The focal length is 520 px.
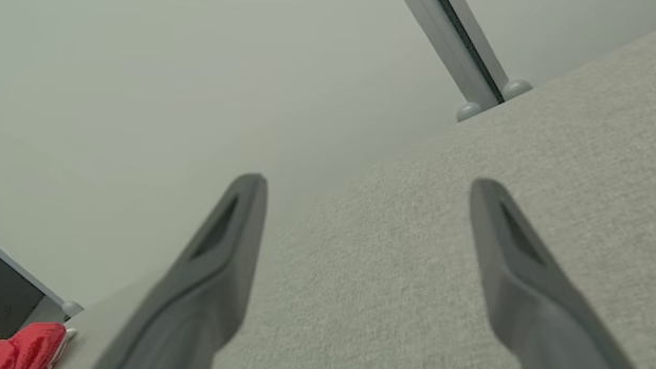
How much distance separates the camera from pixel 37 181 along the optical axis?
3.206 ft

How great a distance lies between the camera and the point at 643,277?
204 millimetres

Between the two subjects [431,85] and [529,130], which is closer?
[529,130]

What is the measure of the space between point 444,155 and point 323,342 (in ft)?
0.56

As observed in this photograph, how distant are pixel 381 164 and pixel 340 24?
0.960 ft

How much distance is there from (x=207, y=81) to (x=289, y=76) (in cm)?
12.7

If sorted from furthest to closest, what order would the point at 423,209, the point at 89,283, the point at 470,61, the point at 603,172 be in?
the point at 89,283
the point at 470,61
the point at 423,209
the point at 603,172

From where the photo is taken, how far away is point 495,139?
1.188ft

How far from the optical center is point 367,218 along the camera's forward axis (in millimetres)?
381

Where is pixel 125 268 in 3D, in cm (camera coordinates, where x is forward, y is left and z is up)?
(107.5, 40.2, -16.5)

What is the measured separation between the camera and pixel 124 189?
943mm

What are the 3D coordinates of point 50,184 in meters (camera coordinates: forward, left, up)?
(0.977, 0.501, 0.002)

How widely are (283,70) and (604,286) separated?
23.25 inches

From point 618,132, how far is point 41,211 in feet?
3.38

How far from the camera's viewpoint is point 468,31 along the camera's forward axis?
0.65 m

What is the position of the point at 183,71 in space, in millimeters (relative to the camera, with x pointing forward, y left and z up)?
(771, 210, 167)

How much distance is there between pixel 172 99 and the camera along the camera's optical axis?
31.72 inches

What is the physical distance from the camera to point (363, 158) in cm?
78.8

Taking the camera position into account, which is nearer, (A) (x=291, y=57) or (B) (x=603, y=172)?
(B) (x=603, y=172)

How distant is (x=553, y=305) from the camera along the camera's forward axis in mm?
72

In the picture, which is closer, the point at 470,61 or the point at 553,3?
the point at 553,3

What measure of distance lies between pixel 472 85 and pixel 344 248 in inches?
16.35

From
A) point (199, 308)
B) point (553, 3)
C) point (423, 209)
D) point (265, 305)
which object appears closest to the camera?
point (199, 308)
